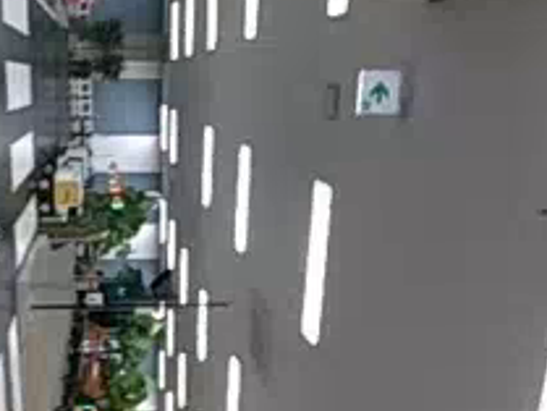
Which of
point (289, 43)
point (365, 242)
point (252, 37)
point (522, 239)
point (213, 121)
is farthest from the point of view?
point (213, 121)

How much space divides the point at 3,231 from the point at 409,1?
440.5cm

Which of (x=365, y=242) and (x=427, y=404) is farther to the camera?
(x=365, y=242)

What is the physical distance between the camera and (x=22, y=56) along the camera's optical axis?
6917 mm

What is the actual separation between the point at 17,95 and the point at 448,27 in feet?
17.12

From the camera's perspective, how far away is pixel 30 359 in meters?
6.69

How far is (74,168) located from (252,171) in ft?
11.81

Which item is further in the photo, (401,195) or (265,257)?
(265,257)

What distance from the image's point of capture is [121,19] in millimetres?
13717

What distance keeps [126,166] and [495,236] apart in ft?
42.43

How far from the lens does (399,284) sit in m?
3.34

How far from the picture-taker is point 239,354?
7.03 m

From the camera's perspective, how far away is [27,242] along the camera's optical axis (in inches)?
274.88

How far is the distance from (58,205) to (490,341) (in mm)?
7086

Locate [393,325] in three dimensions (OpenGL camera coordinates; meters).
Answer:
(0.660, -0.687, -3.378)

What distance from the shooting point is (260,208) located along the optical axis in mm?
6142

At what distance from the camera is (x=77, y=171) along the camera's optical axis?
863.1 centimetres

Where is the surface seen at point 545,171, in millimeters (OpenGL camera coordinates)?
(973, 121, -2305)

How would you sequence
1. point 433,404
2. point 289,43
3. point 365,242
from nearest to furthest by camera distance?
point 433,404 < point 365,242 < point 289,43

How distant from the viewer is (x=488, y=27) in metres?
2.61

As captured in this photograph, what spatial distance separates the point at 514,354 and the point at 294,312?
276.3cm

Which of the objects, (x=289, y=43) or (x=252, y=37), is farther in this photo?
(x=252, y=37)

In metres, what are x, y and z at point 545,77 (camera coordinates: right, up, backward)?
(0.969, 0.466, -2.310)
